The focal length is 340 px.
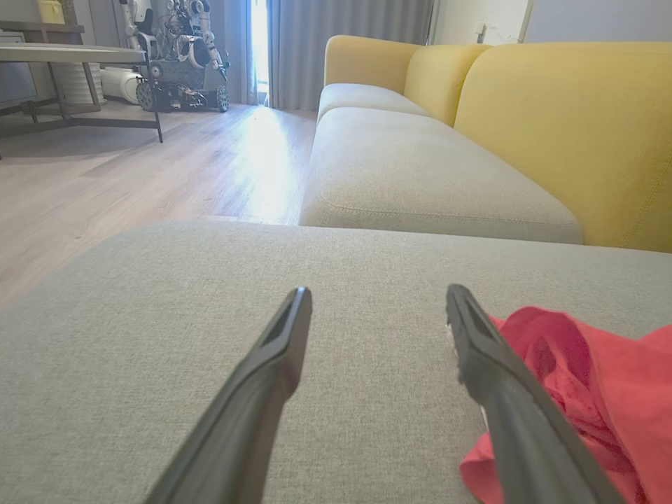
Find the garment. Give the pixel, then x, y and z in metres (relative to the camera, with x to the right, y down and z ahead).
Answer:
(664,414), at (0.159, 0.079, 0.140)

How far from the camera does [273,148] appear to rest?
7.215 ft

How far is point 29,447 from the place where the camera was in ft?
0.622

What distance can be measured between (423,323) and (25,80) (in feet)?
9.062

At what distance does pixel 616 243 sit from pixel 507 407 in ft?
2.484

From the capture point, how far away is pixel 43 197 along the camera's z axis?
4.425 feet

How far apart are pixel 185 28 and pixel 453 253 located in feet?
11.075

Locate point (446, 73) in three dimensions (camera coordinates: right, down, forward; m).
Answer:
(0.545, -0.878, 1.654)

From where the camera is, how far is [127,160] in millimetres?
1766

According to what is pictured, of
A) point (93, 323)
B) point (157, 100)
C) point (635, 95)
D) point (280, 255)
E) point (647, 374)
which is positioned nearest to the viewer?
point (647, 374)

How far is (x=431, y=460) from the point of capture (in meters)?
0.180

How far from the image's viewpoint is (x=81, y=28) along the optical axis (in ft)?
8.060

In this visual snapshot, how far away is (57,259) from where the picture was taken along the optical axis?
0.999 m

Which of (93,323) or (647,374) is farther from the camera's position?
(93,323)

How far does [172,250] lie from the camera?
1.244ft

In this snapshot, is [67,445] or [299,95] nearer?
[67,445]

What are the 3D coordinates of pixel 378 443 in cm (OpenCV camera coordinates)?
(2.4, 10.9, 18.8)

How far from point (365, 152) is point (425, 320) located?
629mm
